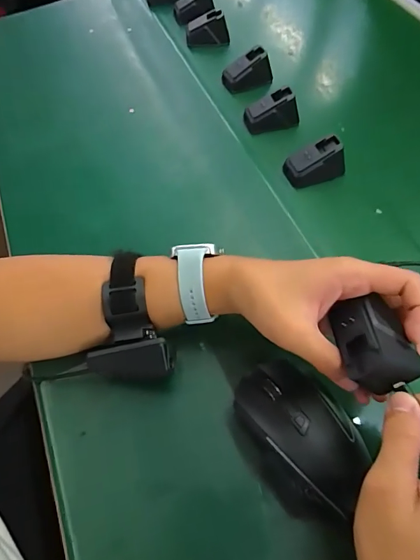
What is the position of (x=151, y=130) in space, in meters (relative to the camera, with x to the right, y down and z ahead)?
(-0.079, -0.202, 0.521)

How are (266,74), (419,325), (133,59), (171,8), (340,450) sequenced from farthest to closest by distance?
(171,8), (133,59), (266,74), (340,450), (419,325)

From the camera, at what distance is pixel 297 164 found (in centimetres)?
45.7

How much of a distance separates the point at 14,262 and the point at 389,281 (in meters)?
0.299

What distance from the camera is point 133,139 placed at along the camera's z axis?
1.674 ft

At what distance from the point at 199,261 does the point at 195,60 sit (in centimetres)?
43.4

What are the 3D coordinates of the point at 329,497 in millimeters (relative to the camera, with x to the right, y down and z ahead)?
(82, 148, 280)

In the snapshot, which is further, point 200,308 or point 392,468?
point 200,308

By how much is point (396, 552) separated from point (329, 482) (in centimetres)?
6.0

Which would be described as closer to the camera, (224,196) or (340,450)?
(340,450)

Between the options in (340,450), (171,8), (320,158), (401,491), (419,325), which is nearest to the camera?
(401,491)

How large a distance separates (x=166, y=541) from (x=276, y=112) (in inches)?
26.67

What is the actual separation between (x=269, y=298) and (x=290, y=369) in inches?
3.22

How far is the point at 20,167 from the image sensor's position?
48.6cm

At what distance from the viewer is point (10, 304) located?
0.327 meters

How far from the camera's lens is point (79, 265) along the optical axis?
1.126ft

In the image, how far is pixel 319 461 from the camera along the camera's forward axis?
0.284 m

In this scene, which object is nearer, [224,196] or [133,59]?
[224,196]

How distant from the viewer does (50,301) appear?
334mm

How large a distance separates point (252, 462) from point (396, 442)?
0.130 metres

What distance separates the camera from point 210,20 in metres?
0.587

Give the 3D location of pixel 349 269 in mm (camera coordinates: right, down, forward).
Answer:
(97, -8, 276)

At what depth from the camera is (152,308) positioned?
32.1 centimetres
